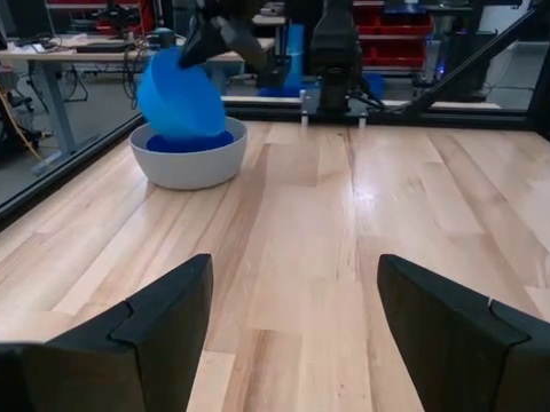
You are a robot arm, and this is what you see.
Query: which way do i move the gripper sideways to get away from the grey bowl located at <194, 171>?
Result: Right
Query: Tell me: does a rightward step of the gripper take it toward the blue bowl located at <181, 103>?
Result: No
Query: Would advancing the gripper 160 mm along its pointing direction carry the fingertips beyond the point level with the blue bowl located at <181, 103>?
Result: No
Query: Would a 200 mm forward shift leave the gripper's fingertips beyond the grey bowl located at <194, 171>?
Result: No
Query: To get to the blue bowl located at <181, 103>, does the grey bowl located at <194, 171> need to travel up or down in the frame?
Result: Up
